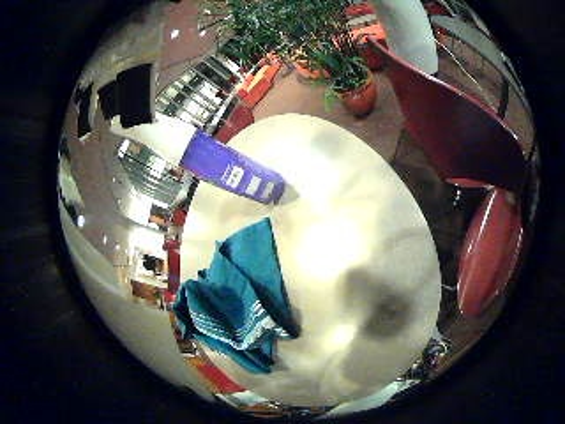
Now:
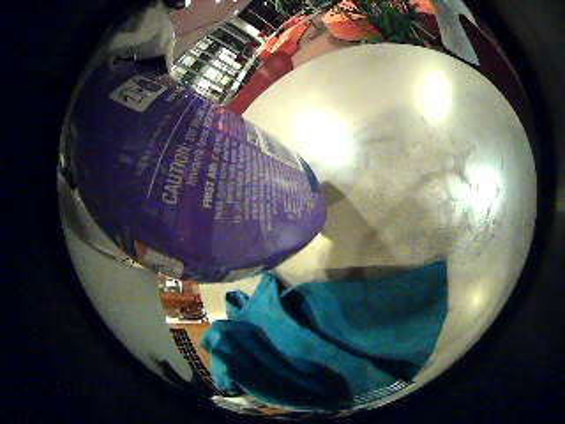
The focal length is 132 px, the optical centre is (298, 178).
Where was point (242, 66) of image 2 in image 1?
[222, 101]
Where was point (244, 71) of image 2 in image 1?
[224, 107]
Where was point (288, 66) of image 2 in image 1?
[250, 119]
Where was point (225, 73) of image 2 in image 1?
[205, 108]
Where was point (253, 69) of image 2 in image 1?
[231, 107]
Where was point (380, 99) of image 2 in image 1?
[263, 153]
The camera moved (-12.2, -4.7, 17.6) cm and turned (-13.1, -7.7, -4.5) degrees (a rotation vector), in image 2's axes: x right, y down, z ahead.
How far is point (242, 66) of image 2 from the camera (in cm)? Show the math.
In image 1: (222, 101)
Lens distortion: too large to triangulate
Estimated depth ~ 345.0 cm
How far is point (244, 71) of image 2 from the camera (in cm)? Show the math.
In image 1: (224, 107)
Lens distortion: too large to triangulate
Estimated depth ~ 363.8 cm
